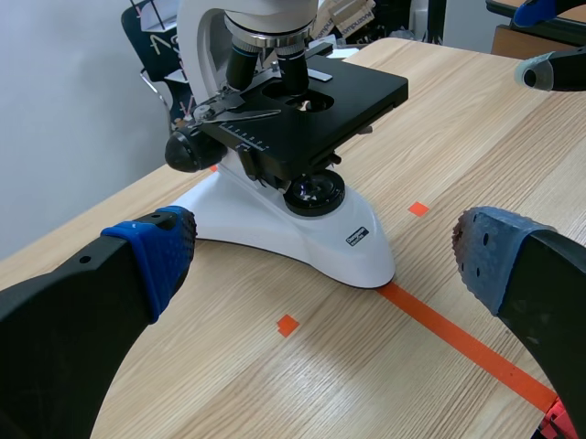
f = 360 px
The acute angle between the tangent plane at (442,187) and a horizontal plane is 0 deg.
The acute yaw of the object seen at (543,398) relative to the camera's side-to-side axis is 49 deg.
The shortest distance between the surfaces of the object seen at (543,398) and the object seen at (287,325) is 9cm.
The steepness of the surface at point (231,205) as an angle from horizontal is 20 deg.
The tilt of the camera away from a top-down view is 45 deg.
